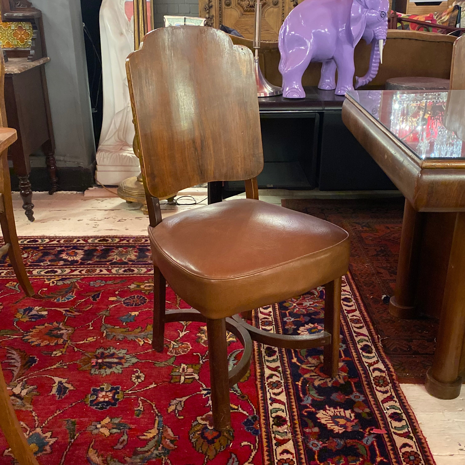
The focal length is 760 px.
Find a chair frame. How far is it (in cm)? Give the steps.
Location: (207, 171)
Opposite edges: (173, 28), (229, 428)
Span in pixels = sqrt((229 - 173)^2 + (428 - 28)^2) = 404 px
Physical span ≈ 101.0 cm
Depth = focal length * physical span / span in pixels = 760 * 101.0 / 404 = 190.0 cm
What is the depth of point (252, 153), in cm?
199.7
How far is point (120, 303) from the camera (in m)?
2.339
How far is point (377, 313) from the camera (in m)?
2.280
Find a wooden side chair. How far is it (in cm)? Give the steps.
Location: (229, 232)
Opposite edges: (168, 28), (229, 427)
Span in pixels = sqrt((229 - 168)^2 + (427 - 28)^2) = 404 px
Physical span ≈ 98.4 cm
Depth = focal length * physical span / span in pixels = 760 * 98.4 / 404 = 185.1 cm
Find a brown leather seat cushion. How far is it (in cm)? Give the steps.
Location: (246, 255)
Opposite edges: (154, 257), (348, 252)
Span in pixels = sqrt((348 - 154)^2 + (257 - 252)^2) = 194 px
Physical span ≈ 45.4 cm
Depth = focal length * physical span / span in pixels = 760 * 45.4 / 194 = 177.9 cm
